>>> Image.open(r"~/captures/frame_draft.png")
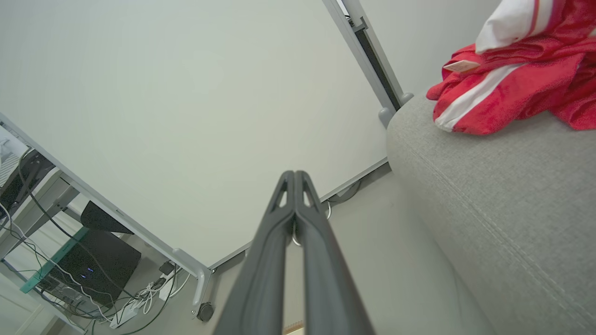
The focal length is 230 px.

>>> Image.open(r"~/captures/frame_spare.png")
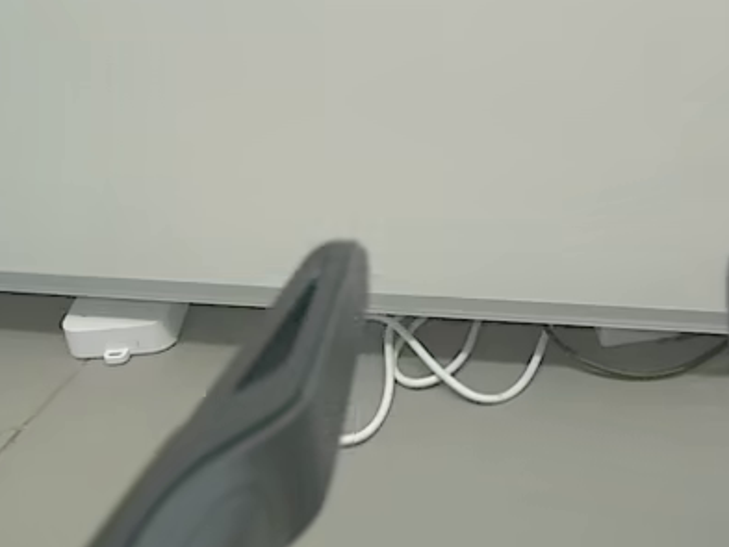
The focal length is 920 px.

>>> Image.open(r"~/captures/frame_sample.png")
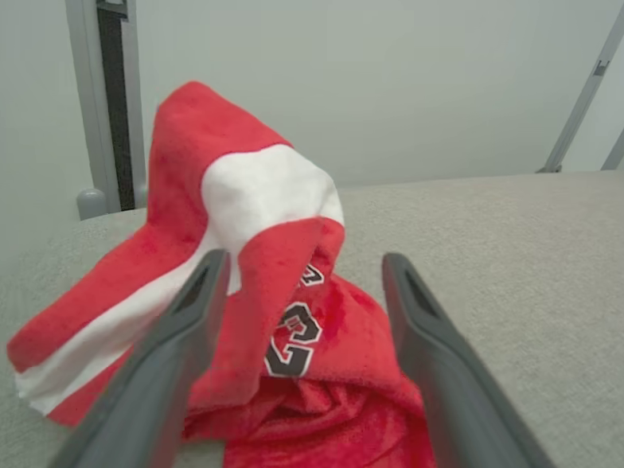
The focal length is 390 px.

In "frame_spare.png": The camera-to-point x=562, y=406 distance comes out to 72.3 centimetres.
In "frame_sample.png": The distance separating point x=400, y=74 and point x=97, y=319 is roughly 68.2 centimetres.
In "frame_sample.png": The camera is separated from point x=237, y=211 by 13.9 centimetres.
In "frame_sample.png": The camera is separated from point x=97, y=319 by 14.8 centimetres.
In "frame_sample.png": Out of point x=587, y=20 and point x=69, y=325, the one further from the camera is point x=587, y=20.
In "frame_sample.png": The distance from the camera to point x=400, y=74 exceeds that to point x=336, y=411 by 54.5 centimetres.
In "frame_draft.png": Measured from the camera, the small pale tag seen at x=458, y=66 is 26.0 centimetres away.
